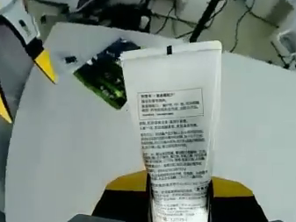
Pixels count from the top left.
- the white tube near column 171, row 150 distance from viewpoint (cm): 9
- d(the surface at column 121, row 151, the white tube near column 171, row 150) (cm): 20
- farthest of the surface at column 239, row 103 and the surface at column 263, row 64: surface at column 263, row 64
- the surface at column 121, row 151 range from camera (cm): 28
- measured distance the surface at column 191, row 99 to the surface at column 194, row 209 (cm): 7
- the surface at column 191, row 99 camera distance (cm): 8
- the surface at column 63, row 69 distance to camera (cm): 32
